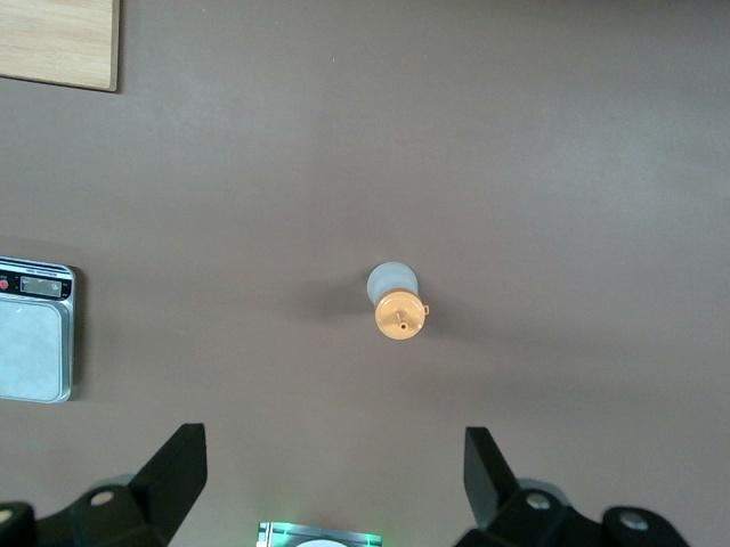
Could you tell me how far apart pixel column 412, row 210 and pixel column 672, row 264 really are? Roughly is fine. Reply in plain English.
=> The distance from pixel column 412, row 210 to pixel column 672, row 264 is 38 cm.
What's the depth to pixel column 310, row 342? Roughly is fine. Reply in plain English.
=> In this image, the depth of pixel column 310, row 342 is roughly 64 cm.
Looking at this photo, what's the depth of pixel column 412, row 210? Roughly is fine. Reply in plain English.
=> In camera coordinates, pixel column 412, row 210 has a depth of 61 cm.
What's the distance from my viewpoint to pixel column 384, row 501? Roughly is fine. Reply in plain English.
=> From the look of it, pixel column 384, row 501 is 69 cm from the camera.
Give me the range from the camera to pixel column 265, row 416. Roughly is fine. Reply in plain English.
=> The distance between the lens and pixel column 265, row 416 is 66 cm.
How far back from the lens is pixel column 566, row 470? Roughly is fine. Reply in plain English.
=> The image puts pixel column 566, row 470 at a depth of 68 cm.
